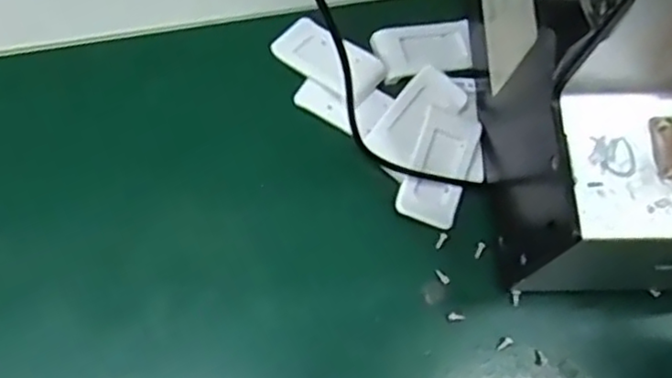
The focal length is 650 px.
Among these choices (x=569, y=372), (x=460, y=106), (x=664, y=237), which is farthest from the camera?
(x=460, y=106)

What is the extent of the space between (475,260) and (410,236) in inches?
1.21

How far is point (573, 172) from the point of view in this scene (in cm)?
23.7

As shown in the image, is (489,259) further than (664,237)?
Yes

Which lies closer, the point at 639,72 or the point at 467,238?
the point at 639,72

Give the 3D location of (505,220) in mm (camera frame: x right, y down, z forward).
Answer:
(76, 14, 304)

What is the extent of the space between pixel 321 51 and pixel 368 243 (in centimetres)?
10.2

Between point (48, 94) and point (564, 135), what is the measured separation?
0.794 feet

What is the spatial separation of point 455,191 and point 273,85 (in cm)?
10.3

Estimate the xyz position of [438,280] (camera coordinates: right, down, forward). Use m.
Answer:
(0.046, 0.041, 0.299)

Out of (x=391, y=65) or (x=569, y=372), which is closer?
(x=569, y=372)

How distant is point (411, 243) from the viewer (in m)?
0.30

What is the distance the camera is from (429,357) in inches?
11.64

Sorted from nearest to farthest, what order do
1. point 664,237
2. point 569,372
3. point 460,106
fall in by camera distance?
point 664,237, point 569,372, point 460,106

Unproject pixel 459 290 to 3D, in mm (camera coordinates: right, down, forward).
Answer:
(55, 46, 298)

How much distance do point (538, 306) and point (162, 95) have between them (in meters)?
0.21

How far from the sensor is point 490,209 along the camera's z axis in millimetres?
307

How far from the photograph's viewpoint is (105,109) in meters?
0.33

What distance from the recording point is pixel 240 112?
1.079 feet

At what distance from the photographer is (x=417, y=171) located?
0.30 metres

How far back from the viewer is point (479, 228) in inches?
12.03

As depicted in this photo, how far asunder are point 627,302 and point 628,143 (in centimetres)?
10.1

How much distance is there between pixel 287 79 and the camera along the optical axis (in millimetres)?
329
